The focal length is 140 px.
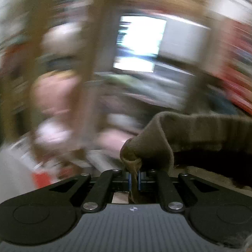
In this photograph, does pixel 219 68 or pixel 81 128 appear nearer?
pixel 219 68

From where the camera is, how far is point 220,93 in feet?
1.118

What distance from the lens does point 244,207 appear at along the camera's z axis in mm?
40

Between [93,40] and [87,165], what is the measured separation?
0.419 metres

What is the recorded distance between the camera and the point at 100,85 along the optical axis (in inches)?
16.02

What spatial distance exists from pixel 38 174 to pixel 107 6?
798 mm

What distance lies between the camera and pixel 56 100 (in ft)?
1.275

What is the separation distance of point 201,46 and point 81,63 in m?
0.308

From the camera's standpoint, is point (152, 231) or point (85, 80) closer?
point (152, 231)

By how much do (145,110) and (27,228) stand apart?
14.41 inches

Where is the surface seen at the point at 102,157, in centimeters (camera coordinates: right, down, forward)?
(-7.6, 9.9, 45.1)

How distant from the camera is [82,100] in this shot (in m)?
0.395

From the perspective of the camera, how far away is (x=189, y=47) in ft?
0.837

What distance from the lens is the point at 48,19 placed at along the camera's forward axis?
366 mm

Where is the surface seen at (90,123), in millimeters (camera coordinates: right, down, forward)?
(-113, -6, 456)

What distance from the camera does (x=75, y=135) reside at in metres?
0.424

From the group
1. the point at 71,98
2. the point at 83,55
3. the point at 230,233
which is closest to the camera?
the point at 230,233

